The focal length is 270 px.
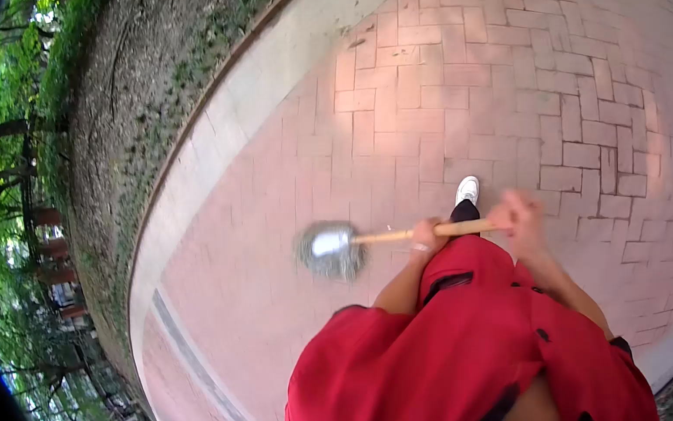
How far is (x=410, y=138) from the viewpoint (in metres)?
1.200

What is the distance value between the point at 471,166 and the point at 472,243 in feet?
2.366

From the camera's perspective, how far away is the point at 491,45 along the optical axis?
3.073ft

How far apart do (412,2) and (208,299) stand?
259.8cm

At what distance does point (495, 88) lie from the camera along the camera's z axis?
3.216 ft

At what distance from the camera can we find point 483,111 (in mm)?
1028

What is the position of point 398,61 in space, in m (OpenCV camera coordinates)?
(0.293, -0.730, 1.151)

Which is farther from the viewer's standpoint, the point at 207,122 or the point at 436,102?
the point at 207,122

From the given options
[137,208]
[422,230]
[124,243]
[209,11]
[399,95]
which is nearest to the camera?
[422,230]

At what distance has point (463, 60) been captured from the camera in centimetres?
101.9

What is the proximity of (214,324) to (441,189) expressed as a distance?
2.125 m

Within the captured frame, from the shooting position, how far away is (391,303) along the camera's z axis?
0.466 m

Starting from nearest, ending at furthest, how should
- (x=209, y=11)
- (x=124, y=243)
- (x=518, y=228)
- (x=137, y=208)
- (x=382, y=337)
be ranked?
(x=382, y=337)
(x=518, y=228)
(x=209, y=11)
(x=137, y=208)
(x=124, y=243)

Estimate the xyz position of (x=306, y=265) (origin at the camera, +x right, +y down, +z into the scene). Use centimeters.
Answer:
(-17.0, 30.6, 146.1)

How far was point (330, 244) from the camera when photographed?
4.515 ft

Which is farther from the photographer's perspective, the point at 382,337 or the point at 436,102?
the point at 436,102

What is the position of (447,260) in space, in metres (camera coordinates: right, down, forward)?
(0.219, 0.103, 0.499)

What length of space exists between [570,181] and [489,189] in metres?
0.427

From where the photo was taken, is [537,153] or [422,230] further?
[537,153]

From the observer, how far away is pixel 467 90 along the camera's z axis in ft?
3.408

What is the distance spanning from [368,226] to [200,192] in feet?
4.474

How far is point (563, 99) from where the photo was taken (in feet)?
2.727

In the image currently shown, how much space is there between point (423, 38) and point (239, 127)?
1269mm
